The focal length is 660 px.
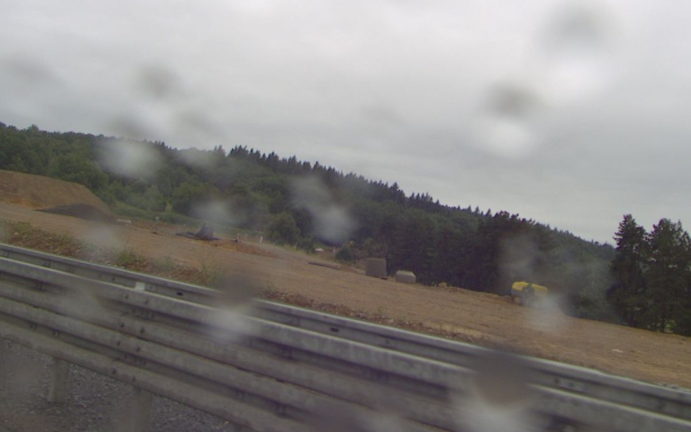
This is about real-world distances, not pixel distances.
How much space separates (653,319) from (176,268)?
72035mm

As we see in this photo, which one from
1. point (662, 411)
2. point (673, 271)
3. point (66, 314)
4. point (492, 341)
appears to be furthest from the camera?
point (673, 271)

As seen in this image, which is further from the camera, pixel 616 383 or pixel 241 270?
pixel 241 270

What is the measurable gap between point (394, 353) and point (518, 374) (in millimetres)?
1936

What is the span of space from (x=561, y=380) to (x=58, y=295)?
6.81 metres

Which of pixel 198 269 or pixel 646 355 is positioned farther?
pixel 198 269

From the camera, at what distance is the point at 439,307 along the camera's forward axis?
16.3m

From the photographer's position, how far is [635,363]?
11.4 m

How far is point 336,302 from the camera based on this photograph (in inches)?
522

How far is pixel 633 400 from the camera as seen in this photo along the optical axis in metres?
8.58

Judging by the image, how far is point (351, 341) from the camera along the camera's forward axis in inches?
443

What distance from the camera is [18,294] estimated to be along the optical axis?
5.43 metres

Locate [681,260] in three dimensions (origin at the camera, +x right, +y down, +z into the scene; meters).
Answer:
(38.59, 4.93, 74.73)

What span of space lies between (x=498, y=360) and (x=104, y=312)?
6.52m

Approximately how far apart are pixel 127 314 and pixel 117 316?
0.08 m

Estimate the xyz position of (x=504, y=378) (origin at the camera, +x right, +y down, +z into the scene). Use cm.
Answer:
(234, 229, 954)

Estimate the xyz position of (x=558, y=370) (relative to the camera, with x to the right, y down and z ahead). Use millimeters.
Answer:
(3050, 2130, 9312)

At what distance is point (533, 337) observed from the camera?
12.8 meters

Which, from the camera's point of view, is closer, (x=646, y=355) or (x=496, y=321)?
(x=646, y=355)

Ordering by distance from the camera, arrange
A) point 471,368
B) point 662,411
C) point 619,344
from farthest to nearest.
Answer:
1. point 619,344
2. point 471,368
3. point 662,411

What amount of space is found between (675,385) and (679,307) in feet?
222

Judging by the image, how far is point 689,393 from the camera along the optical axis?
8.43m

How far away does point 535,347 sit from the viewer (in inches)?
448
